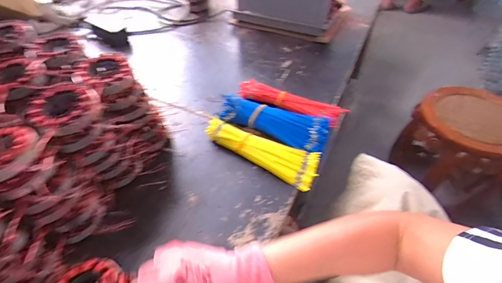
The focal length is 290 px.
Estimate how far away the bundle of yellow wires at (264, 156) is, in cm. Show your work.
Opposite edges: (207, 135), (318, 174)
Physical size: about 23.6 cm
Apparent size = sqrt((318 - 207)^2 + (174 - 135)^2) = 118 px
Distance = focal length * physical size / apparent size = 290 * 23.6 / 118 = 58.0 cm
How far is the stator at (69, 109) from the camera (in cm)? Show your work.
Opposite edges: (26, 111), (102, 110)
Physical size: about 11.5 cm
Apparent size = sqrt((102 - 26)^2 + (111 - 110)^2) = 76 px
Distance = focal length * physical size / apparent size = 290 * 11.5 / 76 = 43.9 cm
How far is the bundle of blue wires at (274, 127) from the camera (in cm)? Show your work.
Opposite edges: (219, 112), (328, 138)
Physical size: about 24.6 cm
Apparent size = sqrt((328 - 219)^2 + (138 - 112)^2) = 112 px
Distance = focal length * physical size / apparent size = 290 * 24.6 / 112 = 63.7 cm
